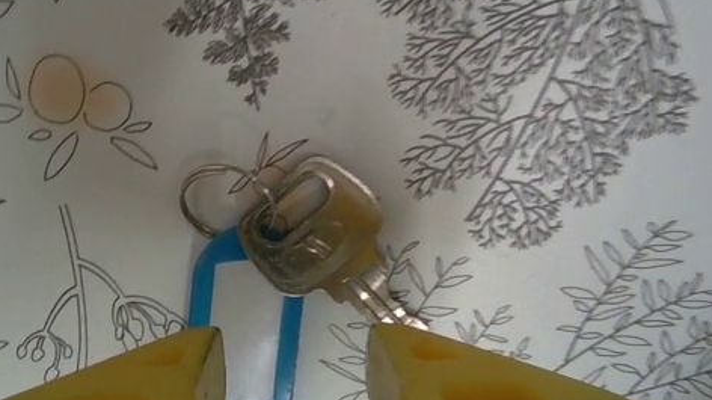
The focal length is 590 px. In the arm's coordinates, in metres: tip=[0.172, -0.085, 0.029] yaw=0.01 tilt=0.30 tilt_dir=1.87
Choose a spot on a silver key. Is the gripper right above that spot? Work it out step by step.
Silver key: at (317, 236)
Going straight down, the gripper lands at: (303, 299)
Offset right in the picture ~ 0.003 m
Offset up in the picture ~ 0.012 m
Picture right, in the arm's axes = (cos(yaw), sin(yaw)) = (cos(0.01), sin(0.01)) = (1.000, 0.010)
Picture up, in the arm's axes = (-sin(yaw), cos(yaw)) = (-0.010, 1.000)
Move = offset right * picture right + offset up * picture up = 0.003 * (1.000, 0.010) + 0.012 * (-0.010, 1.000) = (0.003, 0.012) m
Goal = tip + move = (0.172, -0.085) + (0.003, 0.012) = (0.175, -0.073) m
Distance to move = sqrt(0.003**2 + 0.012**2) = 0.012 m
Lined up (within 0.02 m)? 0.012 < 0.02, so yes
